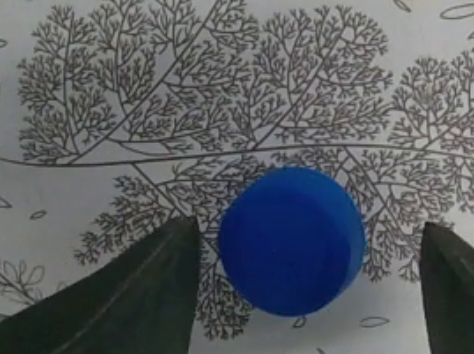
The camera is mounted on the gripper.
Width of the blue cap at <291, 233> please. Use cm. The true width of the blue cap at <291, 233> is 3.3 cm.
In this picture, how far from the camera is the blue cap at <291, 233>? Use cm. Judging by eye, the blue cap at <291, 233> is 14.7 cm from the camera.
